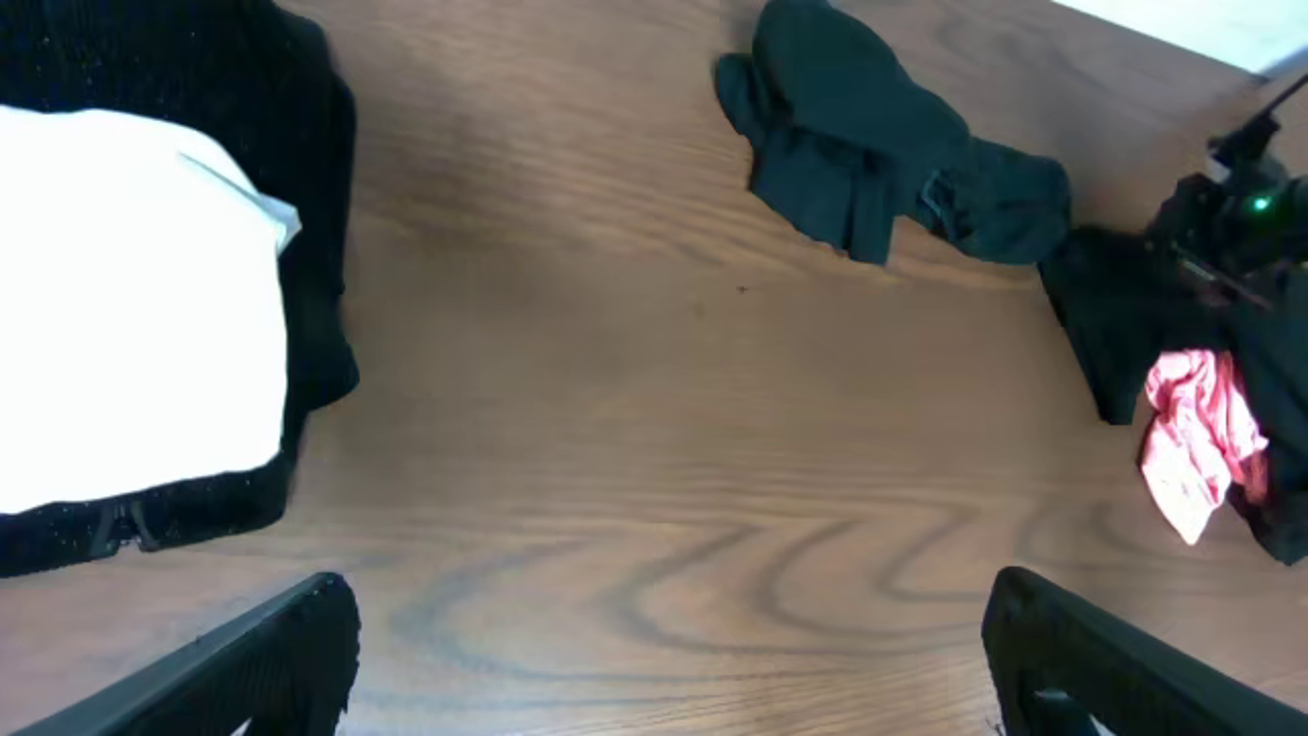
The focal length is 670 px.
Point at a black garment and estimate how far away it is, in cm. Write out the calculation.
Position in the image: (869, 156)
Edge pixels: (825, 241), (931, 93)
Size in pixels = sqrt((931 - 825)^2 + (241 - 93)^2) = 182 px
Real size: about 14.0 cm
Depth = focal length * real size / size in pixels = 670 * 14.0 / 182 = 51.5 cm
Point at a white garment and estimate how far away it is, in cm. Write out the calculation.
Position in the image: (144, 234)
Edge pixels: (150, 119), (150, 485)
Size in pixels = 485 - 119 = 366 px
Real size: about 14.5 cm
Depth = focal length * real size / size in pixels = 670 * 14.5 / 366 = 26.5 cm
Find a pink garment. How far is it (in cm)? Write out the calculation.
Position in the image: (1206, 446)
Edge pixels: (1163, 354), (1223, 502)
Size in pixels = sqrt((1223 - 1163)^2 + (502 - 354)^2) = 160 px
Real size: about 13.9 cm
Depth = focal length * real size / size in pixels = 670 * 13.9 / 160 = 58.2 cm
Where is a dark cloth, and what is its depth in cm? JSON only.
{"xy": [1129, 309], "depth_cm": 60.3}
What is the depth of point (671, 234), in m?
0.456
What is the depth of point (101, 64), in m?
0.285
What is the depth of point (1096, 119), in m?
0.693
